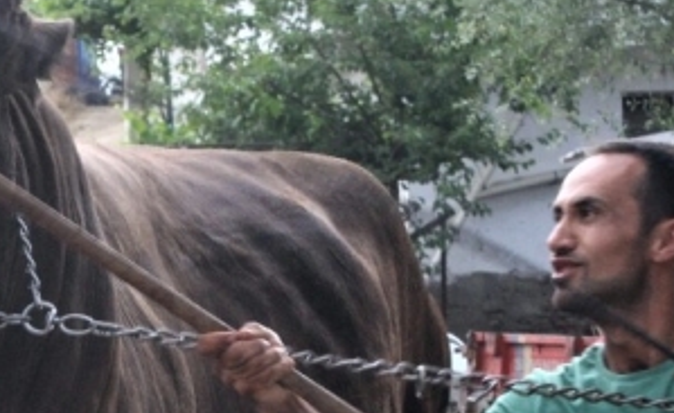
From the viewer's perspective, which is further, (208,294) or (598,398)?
(208,294)

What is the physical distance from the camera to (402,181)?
1955 centimetres

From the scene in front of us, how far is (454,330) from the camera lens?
2338 cm

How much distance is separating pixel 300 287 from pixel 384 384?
1.30 ft

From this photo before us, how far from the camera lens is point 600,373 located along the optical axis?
156 inches

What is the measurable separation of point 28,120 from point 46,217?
0.55 m

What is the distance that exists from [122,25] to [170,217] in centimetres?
1983

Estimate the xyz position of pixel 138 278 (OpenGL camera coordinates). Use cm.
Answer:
(-34, -12, -388)

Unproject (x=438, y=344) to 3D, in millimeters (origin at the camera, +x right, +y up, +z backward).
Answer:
(340, -461, -7626)

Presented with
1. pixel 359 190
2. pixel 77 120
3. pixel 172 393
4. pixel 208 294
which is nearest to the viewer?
pixel 172 393

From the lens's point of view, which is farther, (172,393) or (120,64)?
(120,64)

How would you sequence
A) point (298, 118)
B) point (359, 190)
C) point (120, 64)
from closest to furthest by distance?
point (359, 190) → point (298, 118) → point (120, 64)

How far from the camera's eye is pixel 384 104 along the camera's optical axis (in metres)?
19.7

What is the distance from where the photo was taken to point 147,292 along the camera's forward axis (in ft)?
12.6

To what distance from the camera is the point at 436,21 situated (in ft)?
64.7

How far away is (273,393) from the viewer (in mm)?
3814

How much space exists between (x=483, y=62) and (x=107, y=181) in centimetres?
1359

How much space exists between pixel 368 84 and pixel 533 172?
5383mm

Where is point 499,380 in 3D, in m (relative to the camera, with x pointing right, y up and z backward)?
(0.29, -0.31, -4.07)

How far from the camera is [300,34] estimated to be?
64.9 feet

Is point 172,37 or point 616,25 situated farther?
point 172,37

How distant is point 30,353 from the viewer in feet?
13.9

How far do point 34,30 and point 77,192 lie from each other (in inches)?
19.2
